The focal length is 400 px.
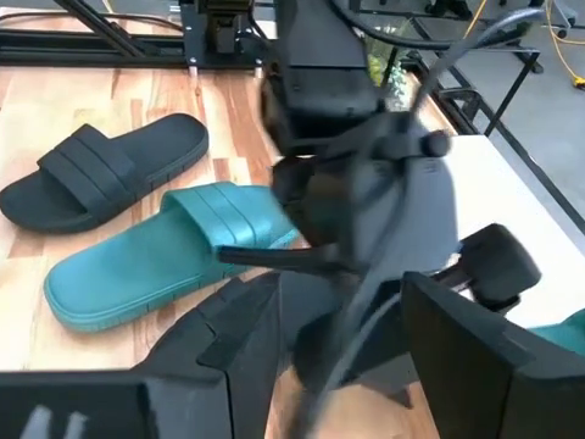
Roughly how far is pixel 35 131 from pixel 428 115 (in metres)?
0.591

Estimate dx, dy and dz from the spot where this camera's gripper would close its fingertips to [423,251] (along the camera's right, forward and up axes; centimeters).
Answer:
(5.3, 9.4, 0.2)

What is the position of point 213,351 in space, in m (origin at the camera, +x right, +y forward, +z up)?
(-0.013, 0.064, -0.021)

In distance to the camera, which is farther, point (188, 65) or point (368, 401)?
point (188, 65)

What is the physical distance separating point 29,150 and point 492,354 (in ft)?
1.888

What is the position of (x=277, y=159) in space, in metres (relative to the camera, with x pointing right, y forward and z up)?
(-0.020, 0.552, 0.084)

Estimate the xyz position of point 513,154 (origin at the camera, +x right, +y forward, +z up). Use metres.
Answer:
(1.272, 2.207, 0.375)

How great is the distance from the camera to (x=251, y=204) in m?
0.426

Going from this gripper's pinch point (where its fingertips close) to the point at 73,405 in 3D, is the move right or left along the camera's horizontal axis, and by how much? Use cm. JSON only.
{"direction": "left", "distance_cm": 3.5}

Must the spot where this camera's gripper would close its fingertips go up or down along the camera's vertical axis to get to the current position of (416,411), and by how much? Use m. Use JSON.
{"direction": "down", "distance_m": 0.158}

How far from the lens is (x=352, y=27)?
0.262m

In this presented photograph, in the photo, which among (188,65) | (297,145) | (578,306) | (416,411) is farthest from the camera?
(188,65)

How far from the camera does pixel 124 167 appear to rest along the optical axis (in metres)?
0.441

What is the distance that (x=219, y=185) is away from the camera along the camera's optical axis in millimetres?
435

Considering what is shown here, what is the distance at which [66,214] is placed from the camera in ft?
1.369

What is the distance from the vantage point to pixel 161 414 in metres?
0.038

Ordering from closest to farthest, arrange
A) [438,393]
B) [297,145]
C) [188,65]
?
1. [438,393]
2. [297,145]
3. [188,65]

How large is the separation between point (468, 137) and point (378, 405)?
40.6 cm

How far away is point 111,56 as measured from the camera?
63.4 centimetres

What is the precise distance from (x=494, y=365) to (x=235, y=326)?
0.045 m

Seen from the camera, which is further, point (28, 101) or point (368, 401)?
point (28, 101)

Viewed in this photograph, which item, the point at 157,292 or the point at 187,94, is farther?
the point at 187,94

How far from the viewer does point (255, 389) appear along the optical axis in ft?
0.247

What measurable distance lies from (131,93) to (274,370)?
60.5cm

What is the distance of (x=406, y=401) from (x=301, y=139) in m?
0.267

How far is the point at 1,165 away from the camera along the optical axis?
479mm

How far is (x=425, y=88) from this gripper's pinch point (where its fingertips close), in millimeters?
203
